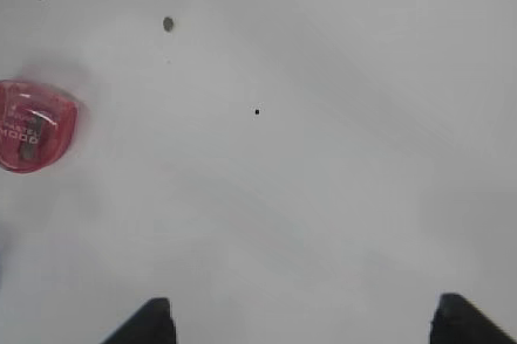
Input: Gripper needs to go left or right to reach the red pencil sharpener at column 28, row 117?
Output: left
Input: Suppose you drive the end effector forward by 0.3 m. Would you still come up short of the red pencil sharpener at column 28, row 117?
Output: No.
